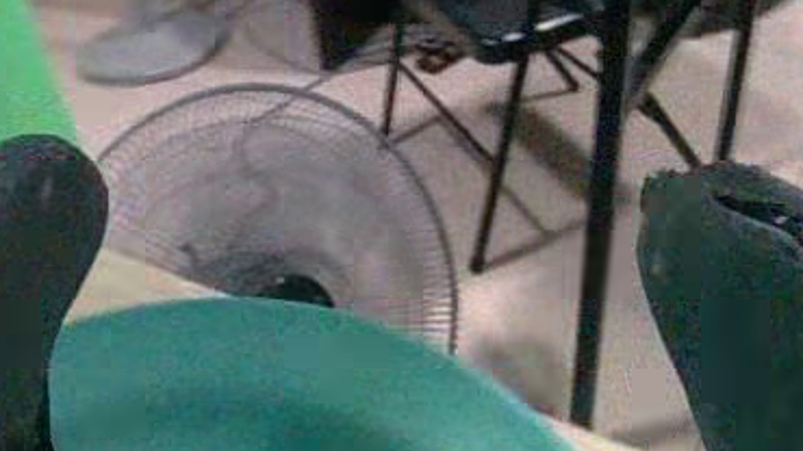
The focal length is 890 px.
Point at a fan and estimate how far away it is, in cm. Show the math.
Pixel: (268, 191)
Edge pixels: (107, 150), (445, 238)
Apparent span = √((445 - 107)² + (238 - 150)²) = 349 px
True span ≈ 33.3 cm
Depth = focal length · true span / apparent span = 890 · 33.3 / 349 = 84.9 cm
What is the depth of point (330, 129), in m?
0.831
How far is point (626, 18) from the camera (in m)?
0.731
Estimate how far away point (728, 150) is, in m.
1.150
